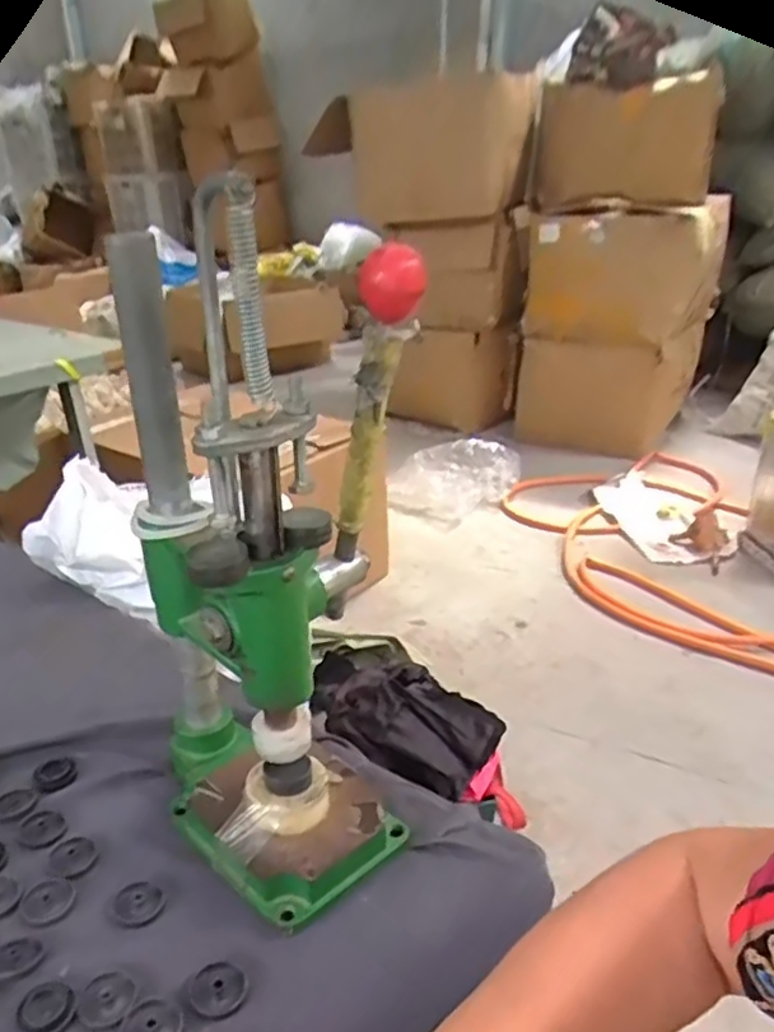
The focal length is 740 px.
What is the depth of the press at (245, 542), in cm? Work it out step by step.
Edges: (234, 170), (315, 918)
Real size ≈ 47.2 cm
Apparent size = √((315 − 234)² + (918 − 170)²) = 752 px
Depth = focal length × real size ÷ apparent size = 740 × 47.2 ÷ 752 = 46.4 cm
